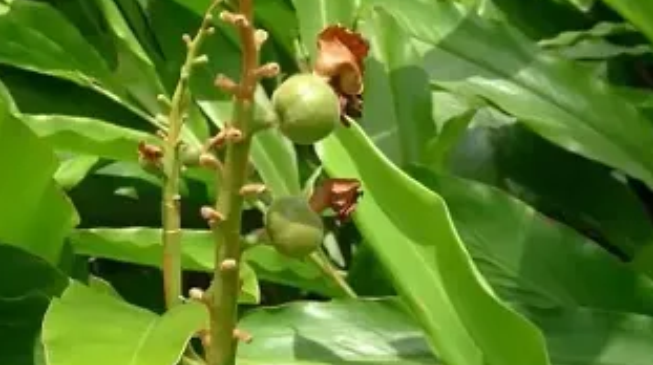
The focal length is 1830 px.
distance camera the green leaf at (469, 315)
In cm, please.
Around 58 centimeters

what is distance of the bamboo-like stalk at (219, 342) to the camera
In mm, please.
Around 511 millimeters

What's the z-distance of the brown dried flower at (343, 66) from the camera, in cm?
Around 56 centimeters

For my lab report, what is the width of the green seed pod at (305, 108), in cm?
Around 2 centimeters

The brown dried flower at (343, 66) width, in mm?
Around 16 millimeters

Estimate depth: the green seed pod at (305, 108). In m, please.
Around 0.51 meters

